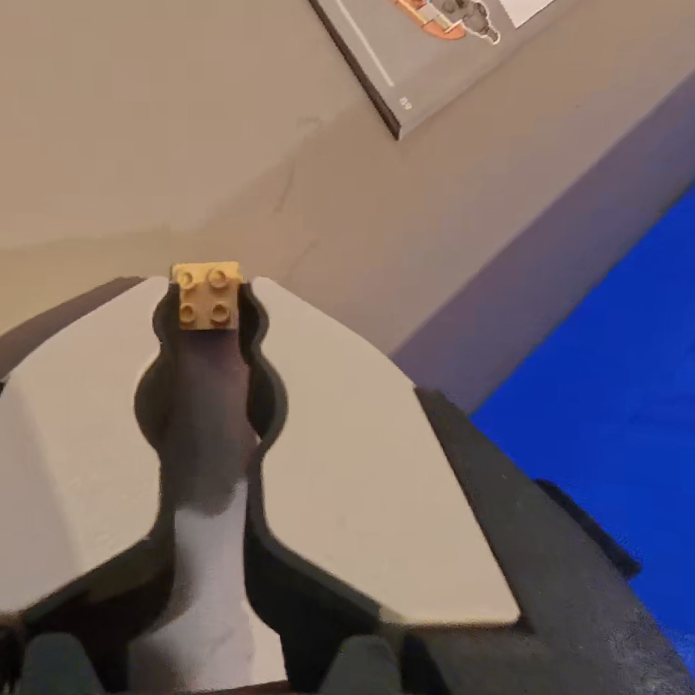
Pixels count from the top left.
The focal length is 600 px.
Which is closer to where the photo was taken from, the grey table at 37,78 or the spot at pixel 565,34? Return JSON.
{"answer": "grey table at 37,78"}
How far is the small tan brick at 206,295 away from the spot at pixel 597,292, in inches? Return JSON.
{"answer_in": 5.0}
How far away from the viewer does the spot at pixel 601,520 sit, in inches? Return JSON.
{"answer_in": 4.8}
